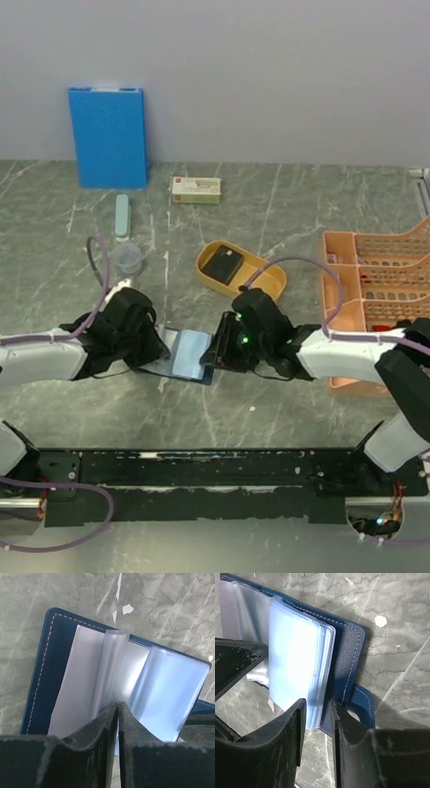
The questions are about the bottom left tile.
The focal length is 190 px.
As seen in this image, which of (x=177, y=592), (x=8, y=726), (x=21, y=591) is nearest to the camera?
(x=21, y=591)

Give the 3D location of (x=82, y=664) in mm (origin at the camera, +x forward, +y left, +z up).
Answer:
(124, 15, 10)

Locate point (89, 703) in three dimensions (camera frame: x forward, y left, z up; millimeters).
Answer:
(136, 12, -16)

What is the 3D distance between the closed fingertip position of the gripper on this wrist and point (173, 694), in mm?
49

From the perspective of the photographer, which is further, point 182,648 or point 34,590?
point 182,648

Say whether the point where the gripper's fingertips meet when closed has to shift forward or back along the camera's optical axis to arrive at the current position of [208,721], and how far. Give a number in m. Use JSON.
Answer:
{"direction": "forward", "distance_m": 0.034}

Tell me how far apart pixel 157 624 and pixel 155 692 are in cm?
5.3

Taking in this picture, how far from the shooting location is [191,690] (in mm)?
164

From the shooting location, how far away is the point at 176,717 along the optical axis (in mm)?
169

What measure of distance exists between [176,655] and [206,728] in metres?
0.07

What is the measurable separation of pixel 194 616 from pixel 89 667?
0.339 feet

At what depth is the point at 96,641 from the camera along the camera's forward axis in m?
0.12

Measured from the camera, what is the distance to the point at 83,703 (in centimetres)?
13.4

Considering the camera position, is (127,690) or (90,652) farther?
(127,690)

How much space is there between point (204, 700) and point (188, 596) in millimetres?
118

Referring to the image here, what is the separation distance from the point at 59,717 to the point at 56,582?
0.08 metres

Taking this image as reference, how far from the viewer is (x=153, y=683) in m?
0.15

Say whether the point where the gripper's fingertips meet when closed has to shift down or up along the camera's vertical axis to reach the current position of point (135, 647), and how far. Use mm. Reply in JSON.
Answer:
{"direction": "up", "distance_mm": 42}

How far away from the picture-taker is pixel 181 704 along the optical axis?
0.17m

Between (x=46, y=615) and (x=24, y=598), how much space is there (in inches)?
0.50

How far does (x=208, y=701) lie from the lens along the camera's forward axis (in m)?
0.21

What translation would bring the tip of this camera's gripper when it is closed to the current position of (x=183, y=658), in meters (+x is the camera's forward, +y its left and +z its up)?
(0.000, -0.054, 0.036)

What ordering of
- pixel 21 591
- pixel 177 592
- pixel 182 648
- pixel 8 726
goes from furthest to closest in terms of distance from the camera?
1. pixel 182 648
2. pixel 177 592
3. pixel 8 726
4. pixel 21 591

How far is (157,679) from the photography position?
0.482ft

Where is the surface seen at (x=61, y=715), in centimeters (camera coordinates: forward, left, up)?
(13.2, 3.0, -2.3)

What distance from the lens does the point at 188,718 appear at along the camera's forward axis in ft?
0.62
